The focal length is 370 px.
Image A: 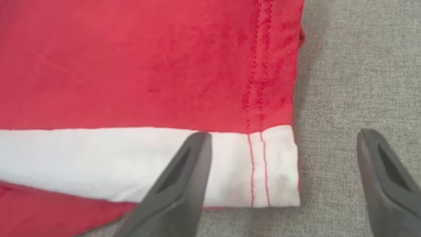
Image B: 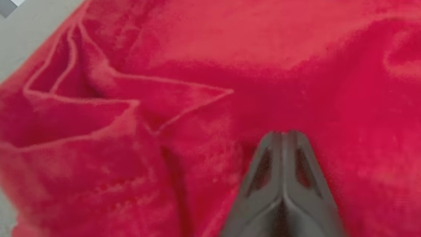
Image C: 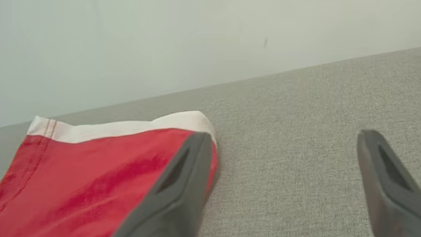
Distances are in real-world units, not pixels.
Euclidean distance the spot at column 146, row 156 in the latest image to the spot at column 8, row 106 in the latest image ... 26 inches
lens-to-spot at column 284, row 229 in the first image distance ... 5 inches
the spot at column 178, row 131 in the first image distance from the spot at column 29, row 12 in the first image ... 4 inches
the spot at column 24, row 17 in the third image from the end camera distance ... 8 inches
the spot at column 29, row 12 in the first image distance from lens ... 8 inches
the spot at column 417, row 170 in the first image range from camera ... 5 inches
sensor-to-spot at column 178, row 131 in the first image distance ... 6 inches
